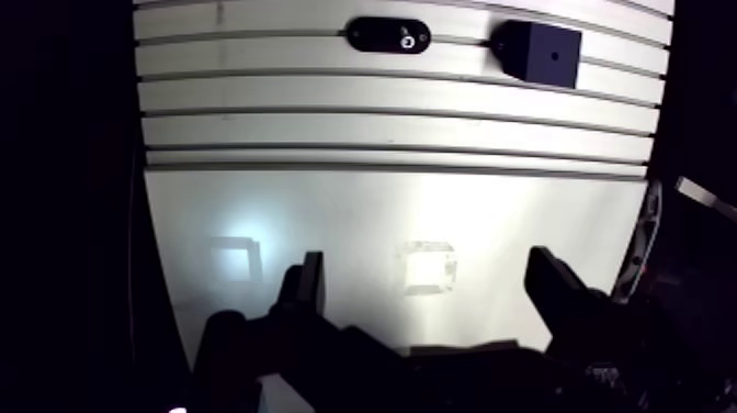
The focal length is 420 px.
Of the two, point column 280, row 23 and point column 630, row 226, the farther is point column 630, row 226.
From where the picture was taken, point column 336, row 113 is about 54 centimeters away.
Comparing how far point column 482, row 111 and point column 479, row 298 are from the camera, the nearer is point column 482, row 111.
Seen from the camera, point column 181, row 49 lies at a depth of 49 centimeters.
